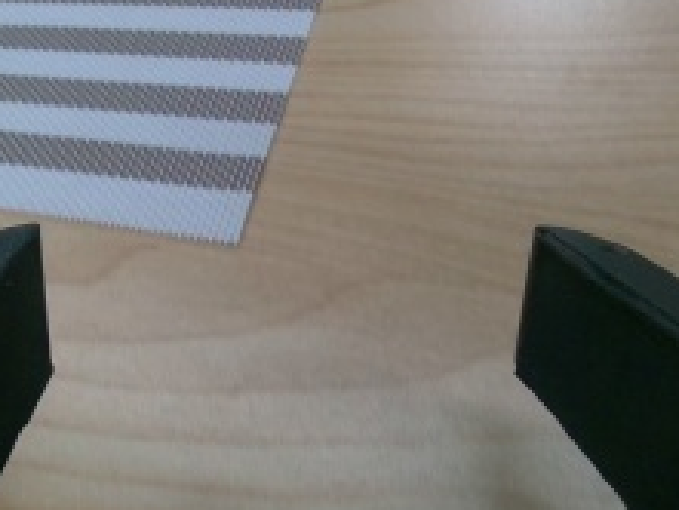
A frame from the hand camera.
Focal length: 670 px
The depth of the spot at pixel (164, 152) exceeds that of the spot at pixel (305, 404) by 4 centimetres.
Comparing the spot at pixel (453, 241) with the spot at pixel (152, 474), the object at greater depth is the spot at pixel (453, 241).
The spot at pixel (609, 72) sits 17 centimetres from the camera.
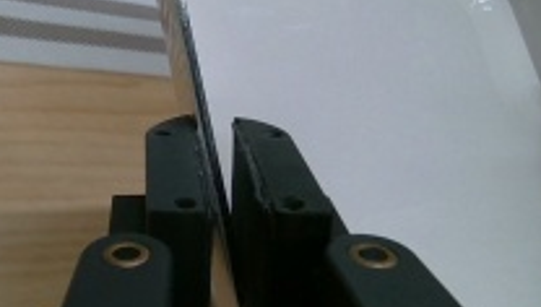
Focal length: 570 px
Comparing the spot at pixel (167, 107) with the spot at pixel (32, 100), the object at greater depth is the spot at pixel (167, 107).
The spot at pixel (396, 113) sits 17 centimetres from the camera.
